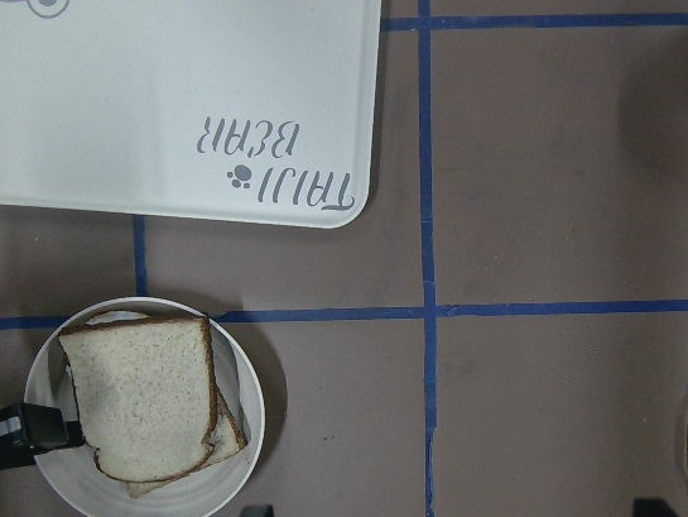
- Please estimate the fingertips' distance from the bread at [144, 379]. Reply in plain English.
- 0.376 metres, roughly.
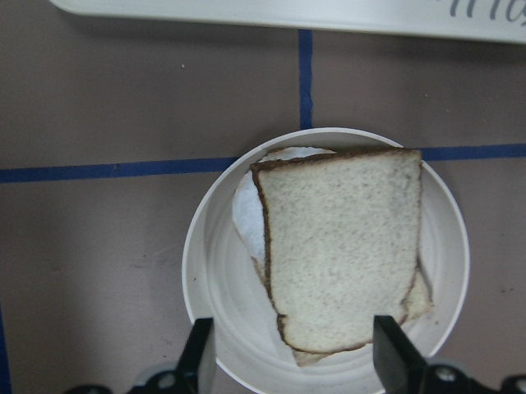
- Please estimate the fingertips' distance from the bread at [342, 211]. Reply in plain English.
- 0.098 metres, roughly.
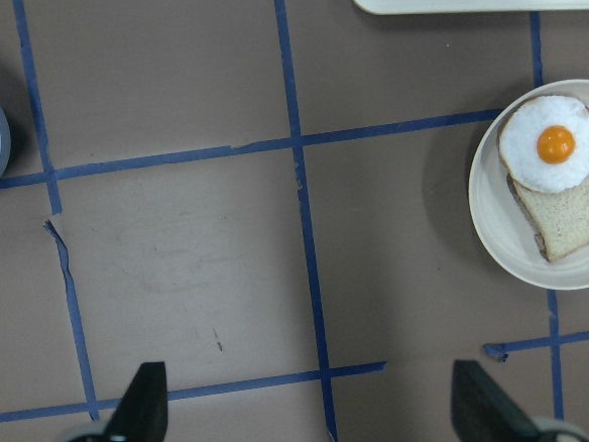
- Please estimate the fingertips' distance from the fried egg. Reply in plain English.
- 0.380 metres, roughly.
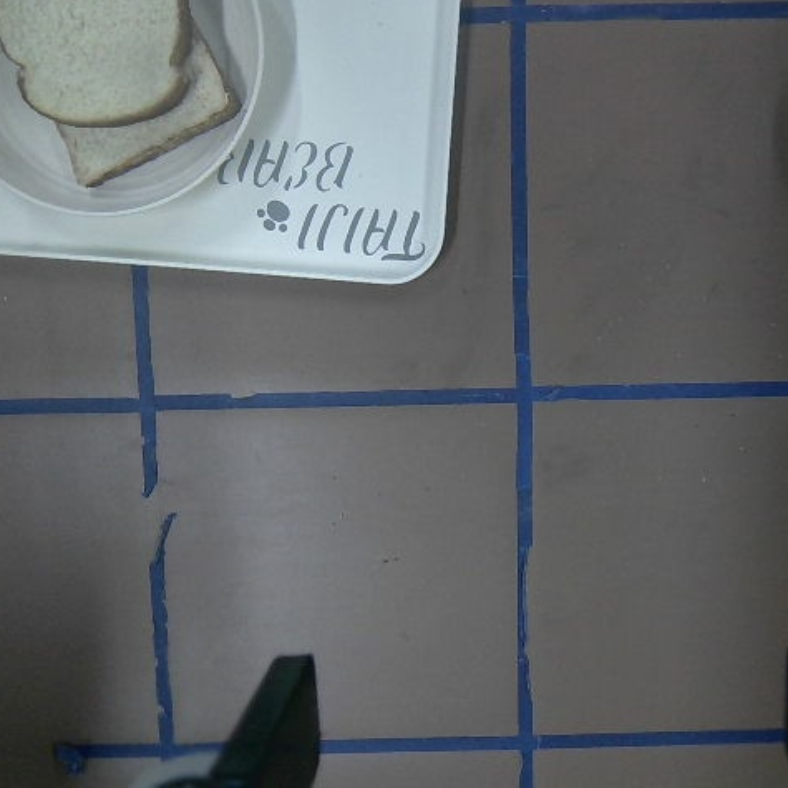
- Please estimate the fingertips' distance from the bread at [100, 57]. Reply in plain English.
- 0.439 metres, roughly.
